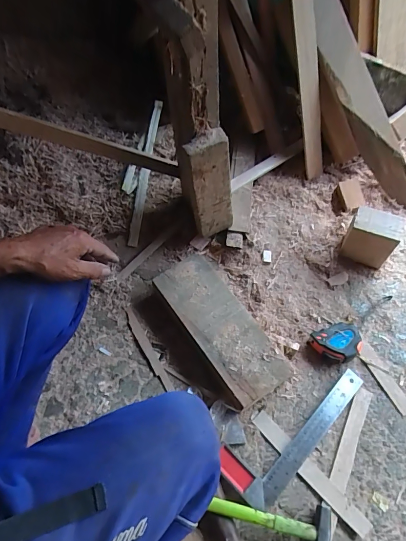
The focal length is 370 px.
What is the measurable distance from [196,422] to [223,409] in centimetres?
23.0

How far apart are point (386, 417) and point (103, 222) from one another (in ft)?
2.33

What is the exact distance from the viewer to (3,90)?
944 mm

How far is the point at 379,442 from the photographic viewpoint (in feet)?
2.08

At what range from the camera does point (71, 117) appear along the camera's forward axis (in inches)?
37.91

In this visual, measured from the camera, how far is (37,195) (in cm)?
84.5

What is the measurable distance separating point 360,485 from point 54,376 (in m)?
0.58

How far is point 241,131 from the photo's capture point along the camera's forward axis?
38.52 inches

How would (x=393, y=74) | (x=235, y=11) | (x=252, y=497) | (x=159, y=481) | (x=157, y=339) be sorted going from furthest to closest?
(x=393, y=74) > (x=235, y=11) > (x=157, y=339) > (x=252, y=497) > (x=159, y=481)

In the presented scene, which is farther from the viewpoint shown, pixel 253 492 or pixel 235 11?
pixel 235 11

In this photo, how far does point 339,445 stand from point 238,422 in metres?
0.18

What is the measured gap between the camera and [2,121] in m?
0.57

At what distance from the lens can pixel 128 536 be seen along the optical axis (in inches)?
14.28

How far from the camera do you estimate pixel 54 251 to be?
0.48 m

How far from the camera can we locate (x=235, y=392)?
63.2 centimetres

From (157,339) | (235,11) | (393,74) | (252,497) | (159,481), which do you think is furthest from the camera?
(393,74)

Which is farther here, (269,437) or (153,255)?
(153,255)

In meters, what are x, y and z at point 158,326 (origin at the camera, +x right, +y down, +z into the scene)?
(-0.091, 0.117, 0.747)

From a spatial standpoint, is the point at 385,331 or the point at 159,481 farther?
the point at 385,331

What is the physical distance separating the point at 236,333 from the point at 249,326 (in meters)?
0.03

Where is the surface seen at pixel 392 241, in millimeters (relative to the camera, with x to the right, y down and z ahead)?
(369, -54, 736)

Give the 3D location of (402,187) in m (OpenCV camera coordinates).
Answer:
(0.474, -0.195, 0.903)

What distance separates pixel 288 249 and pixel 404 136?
0.46m
